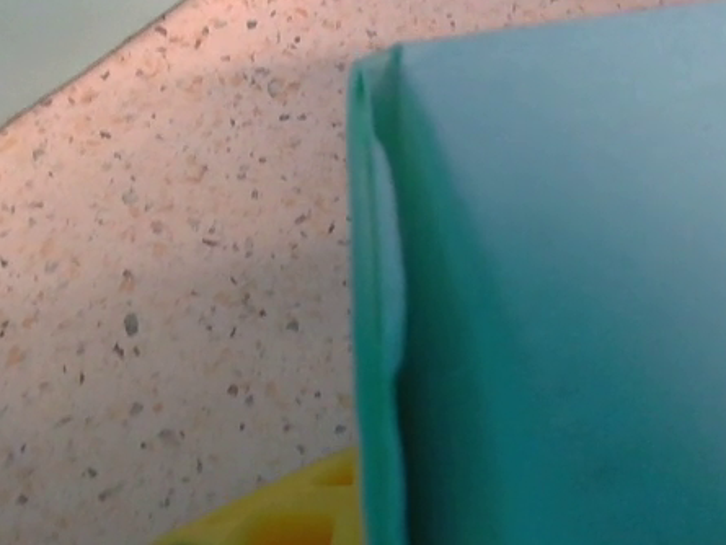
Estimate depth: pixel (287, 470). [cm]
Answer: About 14.3 cm
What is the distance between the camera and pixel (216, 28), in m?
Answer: About 0.184 m
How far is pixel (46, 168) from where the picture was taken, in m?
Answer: About 0.169 m
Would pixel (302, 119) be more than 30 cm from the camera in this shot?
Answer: Nope
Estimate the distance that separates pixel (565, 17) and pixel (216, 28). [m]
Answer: About 0.103 m
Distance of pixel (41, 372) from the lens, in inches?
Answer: About 6.0 in
